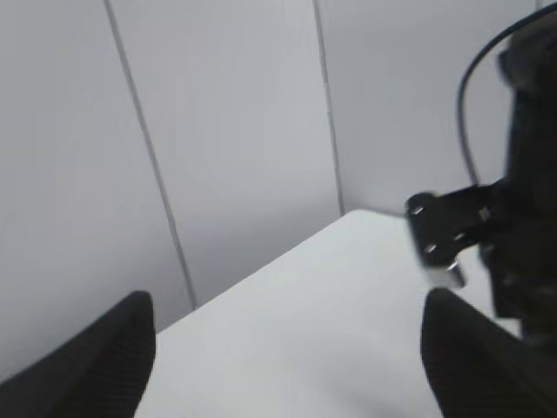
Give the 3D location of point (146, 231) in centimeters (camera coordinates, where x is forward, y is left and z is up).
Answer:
(62.2, 19.1, -5.3)

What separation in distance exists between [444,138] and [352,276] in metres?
0.274

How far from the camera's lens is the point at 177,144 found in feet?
2.076

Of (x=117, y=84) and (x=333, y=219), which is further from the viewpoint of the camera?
(x=333, y=219)

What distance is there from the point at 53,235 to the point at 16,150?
0.112 metres

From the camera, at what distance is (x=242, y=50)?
0.673 meters

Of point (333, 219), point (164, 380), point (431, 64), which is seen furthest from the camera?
point (333, 219)

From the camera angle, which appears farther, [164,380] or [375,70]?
[375,70]

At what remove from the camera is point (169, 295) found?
667 mm

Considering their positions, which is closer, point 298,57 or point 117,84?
point 117,84

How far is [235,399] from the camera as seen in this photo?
478 millimetres

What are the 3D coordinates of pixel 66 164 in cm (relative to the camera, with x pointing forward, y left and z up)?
(53.0, 26.0, 3.8)

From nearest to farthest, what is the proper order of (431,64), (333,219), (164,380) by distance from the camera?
(164,380)
(431,64)
(333,219)

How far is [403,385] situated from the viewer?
0.464 metres

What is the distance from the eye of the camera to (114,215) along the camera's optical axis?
0.584 m

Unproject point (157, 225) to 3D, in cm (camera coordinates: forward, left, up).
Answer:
(63.2, 17.9, -4.6)

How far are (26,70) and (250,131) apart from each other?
33.3cm

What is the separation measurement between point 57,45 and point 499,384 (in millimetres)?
551

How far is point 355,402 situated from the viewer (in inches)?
17.85

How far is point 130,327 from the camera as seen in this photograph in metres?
0.096

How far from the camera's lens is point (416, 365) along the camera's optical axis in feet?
1.599

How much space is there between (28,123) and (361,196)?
1.948ft

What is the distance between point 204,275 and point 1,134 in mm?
362
